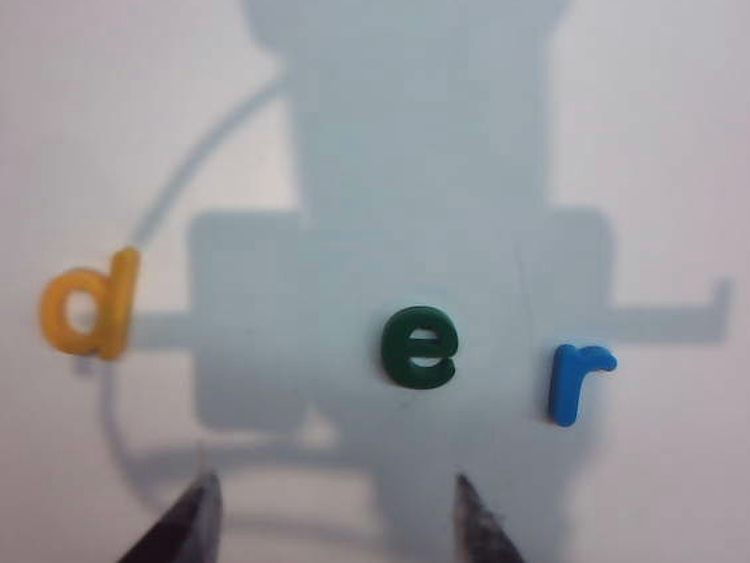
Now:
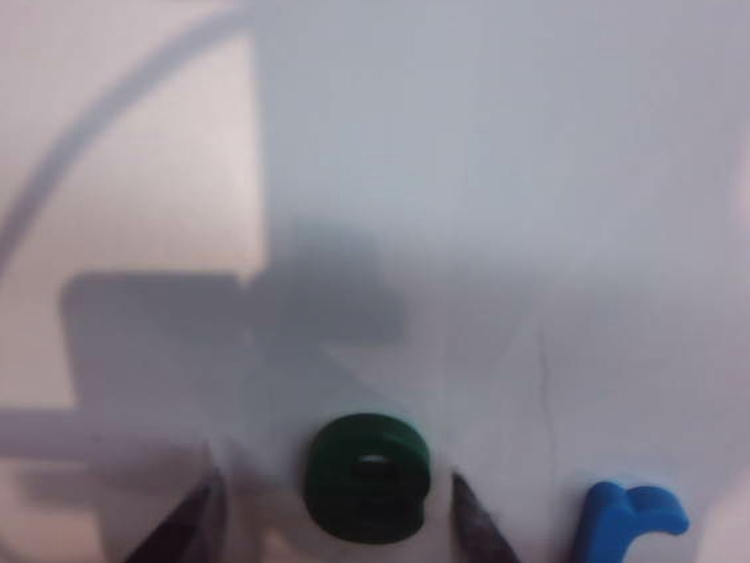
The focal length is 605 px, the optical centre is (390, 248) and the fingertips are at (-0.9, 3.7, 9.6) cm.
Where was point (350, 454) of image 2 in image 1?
[408, 328]
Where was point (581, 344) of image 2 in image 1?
[540, 251]
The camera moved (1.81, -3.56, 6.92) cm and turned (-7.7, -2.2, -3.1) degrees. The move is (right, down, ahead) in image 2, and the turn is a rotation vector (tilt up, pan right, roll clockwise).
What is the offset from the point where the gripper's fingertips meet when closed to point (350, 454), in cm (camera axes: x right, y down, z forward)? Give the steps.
Match in image 1: (408, 328)
Lens distortion: small
With the camera's turn undone = (408, 328) rotated by (7.7, 2.2, 3.1) degrees = (429, 248)
Parallax in y = 248 - 454 = -206 px
Pixels from centre = 248 - 248 = 0 px
Depth = (focal length · move down - pixels from centre · move ahead) / parallax = (605 · (-3.56) - 0 · 6.92) / (-206) = (-2153.8 - 0) / (-206) = -2153.8 / (-206) = 10.5 cm
Right of the camera = (x - centre x) · depth / focal length = (350 - 390) · 10.5 / 605 = -0.7 cm
Down from the camera = (y - centre y) · depth / focal length = (454 - 248) · 10.5 / 605 = 3.6 cm
Offset = (right, down, depth) - fingertips = (-0.7, 3.6, 10.5) - (-0.9, 3.7, 9.6) = (0.2, -0.1, 0.9) cm
Between the fingers? maybe
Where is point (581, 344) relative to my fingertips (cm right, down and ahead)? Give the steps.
Match in image 1: (540, 251)
Lens distortion: small
With the camera's turn undone = (540, 251) rotated by (7.7, 2.2, 3.1) degrees = (568, 178)
Parallax in y = 178 - 344 = -166 px
Pixels from centre = 178 - 248 = -70 px
Depth = (focal length · move down - pixels from centre · move ahead) / parallax = (605 · (-3.56) - (-70) · 6.92) / (-166) = (-2153.8 - (-484.4)) / (-166) = -1669.4 / (-166) = 10.1 cm
Right of the camera = (x - centre x) · depth / focal length = (581 - 390) · 10.1 / 605 = 3.2 cm
Down from the camera = (y - centre y) · depth / focal length = (344 - 248) · 10.1 / 605 = 1.6 cm
Offset = (right, down, depth) - fingertips = (3.2, 1.6, 10.1) - (-0.9, 3.7, 9.6) = (4.1, -2.1, 0.5) cm
Between the fingers? no
